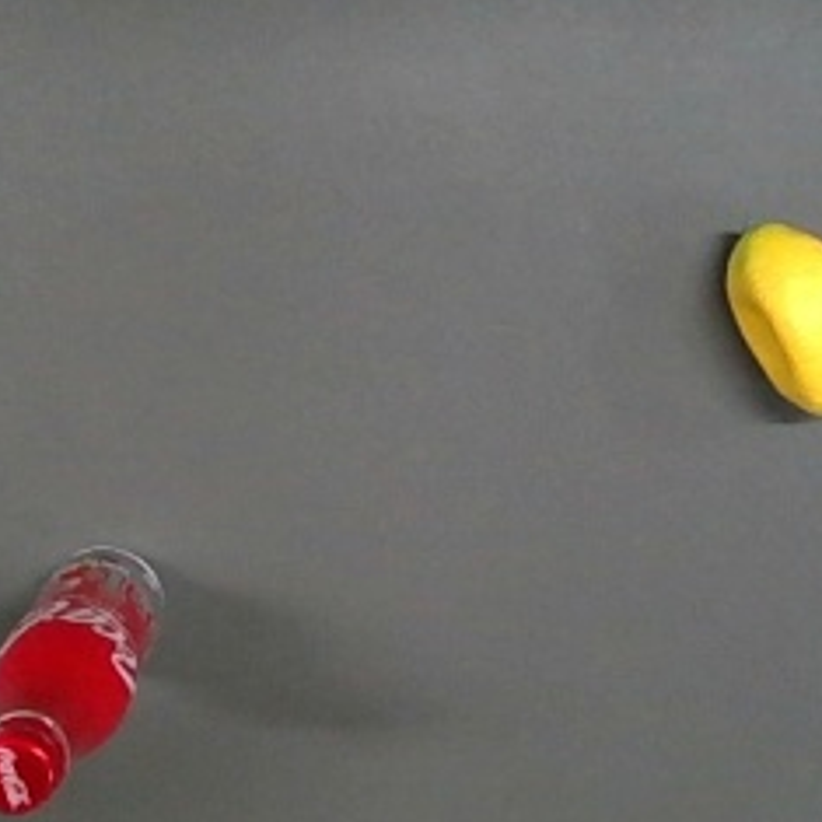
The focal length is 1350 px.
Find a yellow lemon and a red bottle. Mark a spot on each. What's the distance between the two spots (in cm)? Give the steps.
Yellow lemon: pixel (799, 306), depth ≈ 54.0 cm
Red bottle: pixel (68, 669), depth ≈ 47.6 cm
Gap across the image ≈ 31.1 cm
Depth gap = 54.0 - 47.6 = 6.4 cm
Straight-line distance = √(gap across the image² + depth gap²) = √(31.1² + 6.4²) = 31.8 cm
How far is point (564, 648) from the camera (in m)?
0.614
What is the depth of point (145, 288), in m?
0.587
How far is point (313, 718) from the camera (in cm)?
61.8
